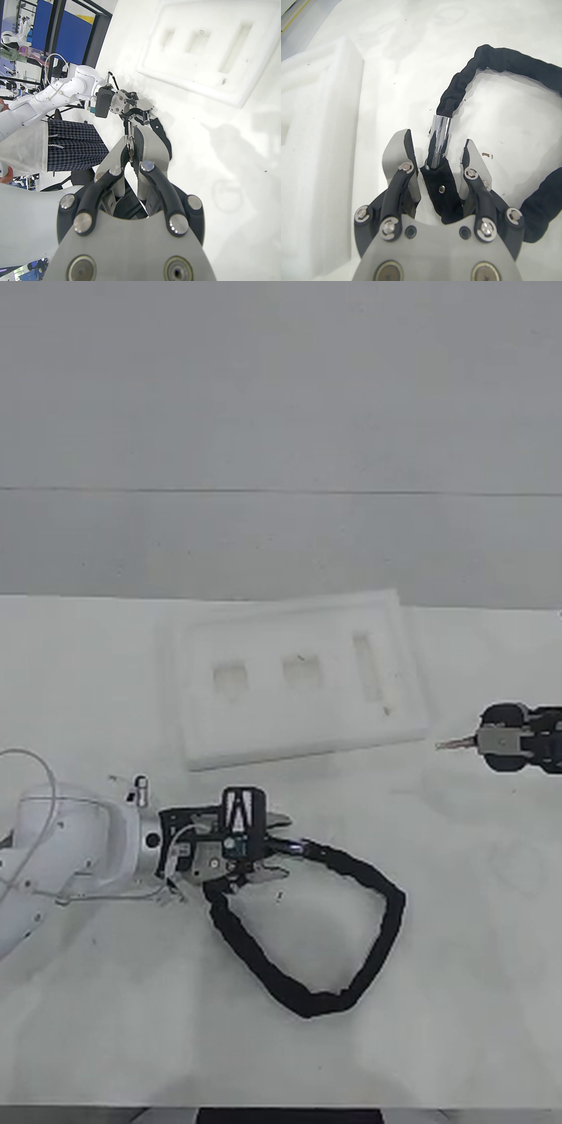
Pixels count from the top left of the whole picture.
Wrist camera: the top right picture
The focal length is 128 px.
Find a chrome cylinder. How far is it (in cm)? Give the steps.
Location: (440, 128)
Endpoints: (434, 168), (441, 116)
Size in the image = √((441 - 434)² + (168 - 116)²) = 52 px
True size ≈ 5.0 cm
Distance = focal length · true size / size in the image = 128 · 5.0 / 52 = 12.3 cm
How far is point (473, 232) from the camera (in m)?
0.059
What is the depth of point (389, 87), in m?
0.194
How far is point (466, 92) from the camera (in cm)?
17.5
